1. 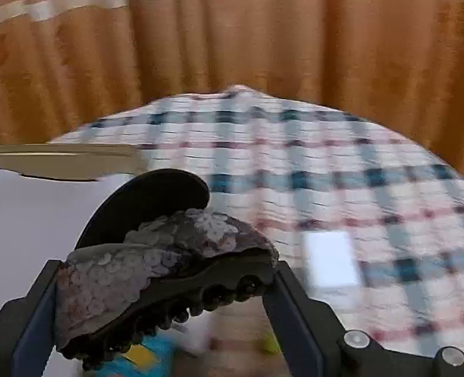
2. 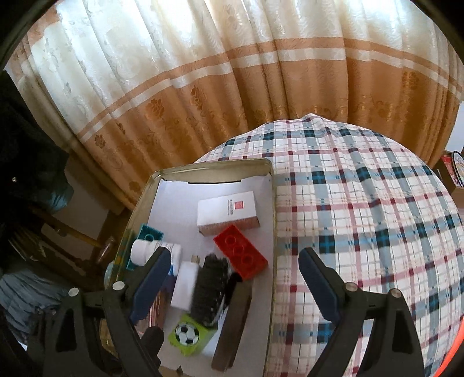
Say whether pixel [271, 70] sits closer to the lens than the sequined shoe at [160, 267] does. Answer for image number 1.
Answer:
no
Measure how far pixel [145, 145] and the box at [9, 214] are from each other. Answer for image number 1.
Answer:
About 166 millimeters apart.
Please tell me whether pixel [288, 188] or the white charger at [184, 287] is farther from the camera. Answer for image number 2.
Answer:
Pixel [288, 188] is the farther one.
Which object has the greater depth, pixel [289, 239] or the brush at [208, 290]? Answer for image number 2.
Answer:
Pixel [289, 239], it's more distant.
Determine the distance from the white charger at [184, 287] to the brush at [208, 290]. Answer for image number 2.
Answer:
Approximately 28 millimeters.
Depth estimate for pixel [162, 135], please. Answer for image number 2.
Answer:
616 millimeters or so.
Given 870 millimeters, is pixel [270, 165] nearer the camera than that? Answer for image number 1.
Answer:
yes
